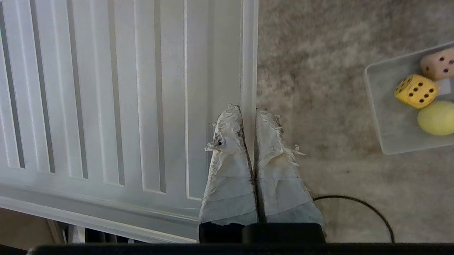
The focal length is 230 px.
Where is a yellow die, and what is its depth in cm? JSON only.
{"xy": [416, 90], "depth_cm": 42.6}
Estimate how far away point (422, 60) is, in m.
0.436
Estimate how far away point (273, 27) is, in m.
0.533
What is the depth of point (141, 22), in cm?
17.7
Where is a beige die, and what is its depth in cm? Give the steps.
Position in the image: (438, 63)
Endpoints: (436, 53), (442, 79)
Span in the image = √((442 − 436)² + (79 − 53)²) = 27 px
Physical span ≈ 5.0 cm
Distance = focal length × physical span ÷ span in the image = 230 × 5.0 ÷ 27 = 42.6 cm
